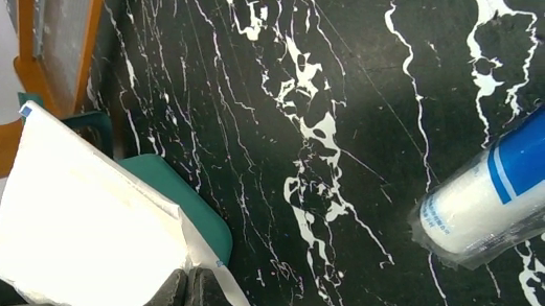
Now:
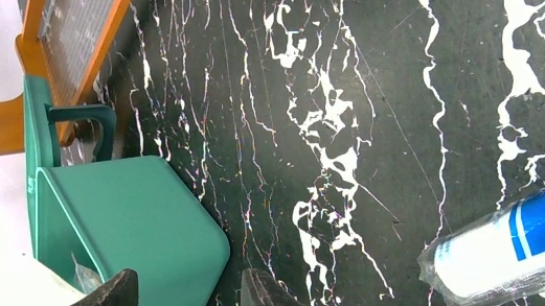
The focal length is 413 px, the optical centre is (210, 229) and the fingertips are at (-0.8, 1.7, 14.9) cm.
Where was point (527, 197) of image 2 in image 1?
[505, 134]
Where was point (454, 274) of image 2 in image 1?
[442, 229]
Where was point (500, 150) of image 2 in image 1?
[476, 87]
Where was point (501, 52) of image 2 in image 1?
out of view
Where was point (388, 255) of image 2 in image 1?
[381, 219]
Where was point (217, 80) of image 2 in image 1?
[193, 67]
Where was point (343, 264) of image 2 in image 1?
[339, 236]
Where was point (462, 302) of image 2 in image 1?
[456, 258]
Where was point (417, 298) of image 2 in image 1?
[418, 261]
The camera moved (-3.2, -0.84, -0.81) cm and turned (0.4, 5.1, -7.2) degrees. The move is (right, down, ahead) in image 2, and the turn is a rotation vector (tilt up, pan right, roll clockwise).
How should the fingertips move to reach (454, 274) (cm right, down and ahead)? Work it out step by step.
In image 1: (442, 229)
Lens distortion: small
Corrected for the turn = (442, 229) rotated by (-0.4, -5.1, 7.2) degrees = (394, 257)
Shift in x = 394 - 454 = -60 px
Pixels from centre = 394 - 210 = 184 px
Depth = (focal length * move right - pixels from centre * move ahead) / shift = (413 * (-3.2) - 184 * (-0.81)) / (-60) = (-1321.6 - (-149.04)) / (-60) = -1172.56 / (-60) = 19.5 cm
Right of the camera = (x - centre x) * depth / focal length = (454 - 210) * 19.5 / 413 = 11.5 cm
Down from the camera = (y - centre y) * depth / focal length = (274 - 229) * 19.5 / 413 = 2.1 cm
From the fingertips = (right, down, depth) - fingertips = (11.5, 2.1, 19.5) - (-0.8, 1.7, 14.9) = (12.3, 0.4, 4.6) cm
Between the fingers? no
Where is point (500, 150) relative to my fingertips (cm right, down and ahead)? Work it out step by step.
In image 1: (476, 87)
Lens distortion: small
Corrected for the turn = (476, 87) rotated by (-0.4, -5.1, 7.2) degrees = (441, 128)
Shift in x = 441 - 500 = -59 px
Pixels from centre = 441 - 210 = 231 px
Depth = (focal length * move right - pixels from centre * move ahead) / shift = (413 * (-3.2) - 231 * (-0.81)) / (-59) = (-1321.6 - (-187.11)) / (-59) = -1134.49 / (-59) = 19.2 cm
Right of the camera: about 13.7 cm
Down from the camera: about -3.7 cm
From the fingertips = (right, down, depth) - fingertips = (13.7, -3.7, 19.2) - (-0.8, 1.7, 14.9) = (14.5, -5.4, 4.3) cm
Between the fingers? no
